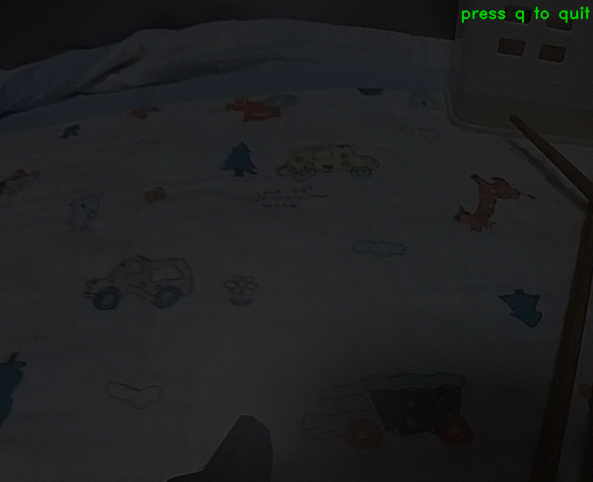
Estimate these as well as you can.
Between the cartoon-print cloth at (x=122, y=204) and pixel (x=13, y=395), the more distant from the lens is the cartoon-print cloth at (x=122, y=204).
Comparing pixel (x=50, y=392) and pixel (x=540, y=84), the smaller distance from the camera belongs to pixel (x=50, y=392).
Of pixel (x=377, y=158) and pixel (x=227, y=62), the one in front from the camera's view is pixel (x=377, y=158).
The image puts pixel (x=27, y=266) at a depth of 0.23 metres.
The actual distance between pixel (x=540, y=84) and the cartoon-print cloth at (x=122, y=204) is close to 0.23 metres.
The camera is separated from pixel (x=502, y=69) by 0.26 metres.
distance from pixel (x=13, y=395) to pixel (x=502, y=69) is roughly 0.28 metres
